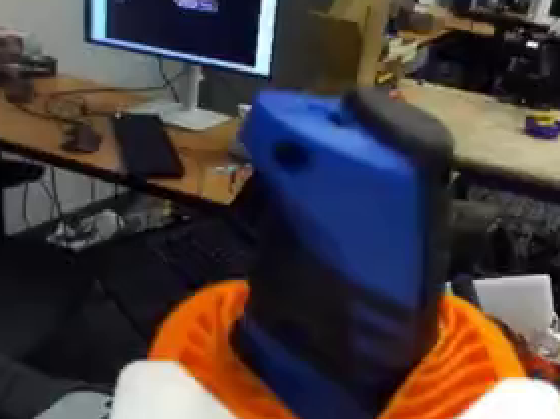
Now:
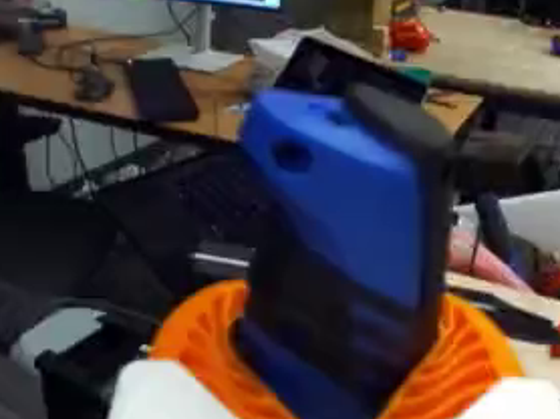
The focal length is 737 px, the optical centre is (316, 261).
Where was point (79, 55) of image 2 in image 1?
[68, 105]
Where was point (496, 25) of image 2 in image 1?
[472, 101]
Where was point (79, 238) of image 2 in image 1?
[55, 286]
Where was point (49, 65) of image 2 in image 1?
[37, 113]
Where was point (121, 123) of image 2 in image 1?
[106, 177]
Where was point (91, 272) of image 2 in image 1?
[65, 322]
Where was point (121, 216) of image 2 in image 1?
[101, 272]
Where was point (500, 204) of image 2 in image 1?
[474, 284]
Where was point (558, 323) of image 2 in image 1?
hidden
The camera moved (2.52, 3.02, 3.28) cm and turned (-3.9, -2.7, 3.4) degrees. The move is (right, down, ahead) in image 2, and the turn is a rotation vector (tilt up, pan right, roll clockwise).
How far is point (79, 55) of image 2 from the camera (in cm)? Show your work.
Same point in image 1: (68, 105)
Lens distortion: small
Corrected for the turn = (68, 105) rotated by (3.9, 2.7, -3.4) degrees = (92, 69)
Shift in y = 69 - 55 = 14 px
Pixels from centre = 69 - 261 = -192 px
Depth = (focal length * move down - pixels from centre * move ahead) / shift = (737 * 3.02 - (-192) * 3.28) / 14 = (2225.74 - (-629.76)) / 14 = 2855.5 / 14 = 204.0 cm
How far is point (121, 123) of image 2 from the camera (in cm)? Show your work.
Same point in image 1: (106, 177)
Lens distortion: small
Corrected for the turn = (106, 177) rotated by (3.9, 2.7, -3.4) degrees = (135, 139)
Shift in y = 139 - 123 = 16 px
Pixels from centre = 139 - 261 = -122 px
Depth = (focal length * move down - pixels from centre * move ahead) / shift = (737 * 3.02 - (-122) * 3.28) / 16 = (2225.74 - (-400.16)) / 16 = 2625.9 / 16 = 164.1 cm
